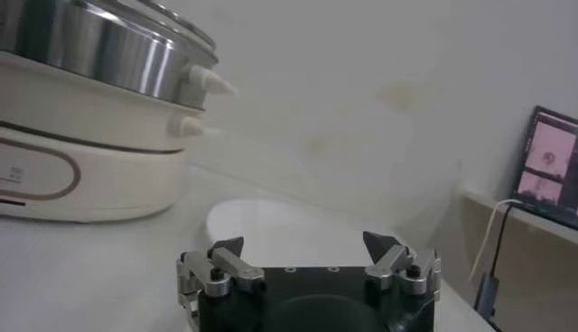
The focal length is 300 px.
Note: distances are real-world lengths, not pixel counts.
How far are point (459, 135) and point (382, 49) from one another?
29.7 cm

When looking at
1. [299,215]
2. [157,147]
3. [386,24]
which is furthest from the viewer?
[386,24]

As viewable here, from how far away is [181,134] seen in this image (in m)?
0.359

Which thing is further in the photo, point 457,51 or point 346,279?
point 457,51

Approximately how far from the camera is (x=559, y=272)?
49.7 cm

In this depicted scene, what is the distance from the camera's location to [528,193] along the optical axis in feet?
2.431

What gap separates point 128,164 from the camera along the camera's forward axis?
1.054 feet

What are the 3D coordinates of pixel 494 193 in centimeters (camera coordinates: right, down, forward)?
(54.3, 5.9, 78.8)

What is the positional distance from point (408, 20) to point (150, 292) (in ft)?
2.549

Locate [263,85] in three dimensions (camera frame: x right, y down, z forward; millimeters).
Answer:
(-68, -209, 719)

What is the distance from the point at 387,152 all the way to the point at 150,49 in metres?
0.607

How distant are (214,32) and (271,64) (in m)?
0.153

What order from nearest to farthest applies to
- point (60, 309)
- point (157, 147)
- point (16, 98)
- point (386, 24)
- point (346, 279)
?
point (346, 279)
point (60, 309)
point (16, 98)
point (157, 147)
point (386, 24)

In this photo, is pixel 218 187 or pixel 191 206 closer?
pixel 191 206

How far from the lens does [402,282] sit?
14.9 centimetres

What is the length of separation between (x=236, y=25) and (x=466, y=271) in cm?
87.0

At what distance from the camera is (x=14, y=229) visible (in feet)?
0.896

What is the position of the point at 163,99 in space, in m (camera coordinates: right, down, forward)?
(-0.138, -0.078, 0.320)

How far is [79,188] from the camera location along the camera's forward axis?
0.967 feet

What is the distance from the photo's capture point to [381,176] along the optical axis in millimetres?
764

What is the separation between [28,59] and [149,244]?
200 mm

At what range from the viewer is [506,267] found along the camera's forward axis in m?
0.575
